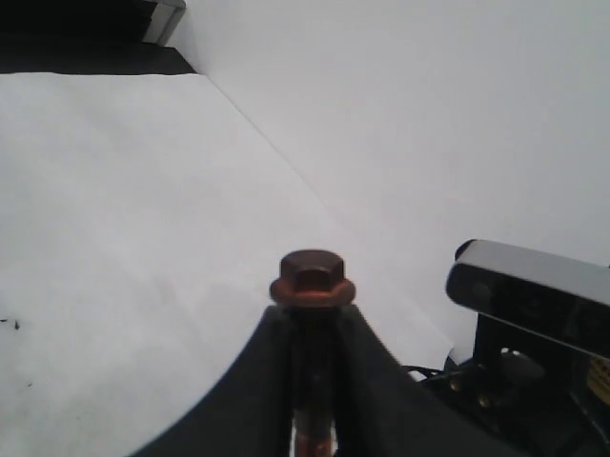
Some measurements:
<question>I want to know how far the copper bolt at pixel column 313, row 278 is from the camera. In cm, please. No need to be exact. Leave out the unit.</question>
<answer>11</answer>
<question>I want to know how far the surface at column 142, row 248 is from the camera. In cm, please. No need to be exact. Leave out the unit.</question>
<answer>47</answer>
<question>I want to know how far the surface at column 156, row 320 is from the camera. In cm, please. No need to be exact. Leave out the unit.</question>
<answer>42</answer>
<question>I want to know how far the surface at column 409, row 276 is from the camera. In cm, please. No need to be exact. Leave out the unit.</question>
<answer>69</answer>
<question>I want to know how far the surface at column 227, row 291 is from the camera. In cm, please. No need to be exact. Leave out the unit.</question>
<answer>50</answer>
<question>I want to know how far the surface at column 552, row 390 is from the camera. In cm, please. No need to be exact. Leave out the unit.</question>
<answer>20</answer>
